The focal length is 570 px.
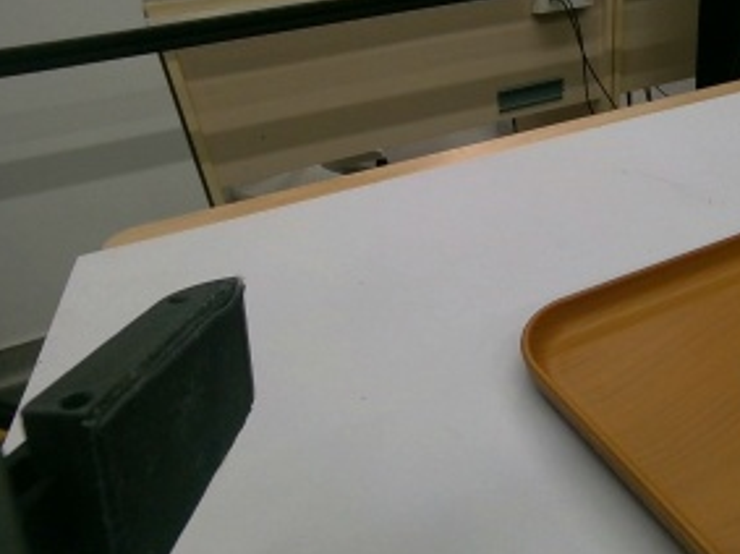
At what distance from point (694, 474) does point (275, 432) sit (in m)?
0.142

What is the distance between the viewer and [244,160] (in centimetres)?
140.0

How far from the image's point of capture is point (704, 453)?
0.536ft

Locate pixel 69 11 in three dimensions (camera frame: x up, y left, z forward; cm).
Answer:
(51.0, 57.0, 115.5)

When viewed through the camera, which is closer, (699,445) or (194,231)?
(699,445)

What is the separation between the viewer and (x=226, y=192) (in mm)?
1423

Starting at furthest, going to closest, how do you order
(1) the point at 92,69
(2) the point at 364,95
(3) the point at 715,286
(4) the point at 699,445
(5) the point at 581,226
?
1. (2) the point at 364,95
2. (1) the point at 92,69
3. (5) the point at 581,226
4. (3) the point at 715,286
5. (4) the point at 699,445

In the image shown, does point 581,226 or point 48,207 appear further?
point 48,207

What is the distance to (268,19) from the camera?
1010mm

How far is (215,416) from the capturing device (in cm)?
8.8

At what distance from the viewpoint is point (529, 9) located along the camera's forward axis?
139.5 centimetres

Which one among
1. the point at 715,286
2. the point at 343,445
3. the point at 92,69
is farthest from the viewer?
the point at 92,69

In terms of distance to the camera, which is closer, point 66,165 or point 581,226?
point 581,226

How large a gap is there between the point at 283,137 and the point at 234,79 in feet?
0.551

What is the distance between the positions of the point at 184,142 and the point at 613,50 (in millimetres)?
1147

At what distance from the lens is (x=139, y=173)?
4.302 feet

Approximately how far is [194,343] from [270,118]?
1.358m

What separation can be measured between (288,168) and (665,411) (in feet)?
4.363

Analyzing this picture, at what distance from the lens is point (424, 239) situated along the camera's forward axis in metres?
0.332

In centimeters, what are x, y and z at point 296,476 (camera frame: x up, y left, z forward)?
(-6.7, 2.4, 19.5)

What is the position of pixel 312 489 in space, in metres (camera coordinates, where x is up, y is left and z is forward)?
(-0.069, 0.018, 0.189)

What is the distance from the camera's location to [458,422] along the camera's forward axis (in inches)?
7.89

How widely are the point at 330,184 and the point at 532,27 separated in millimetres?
1174
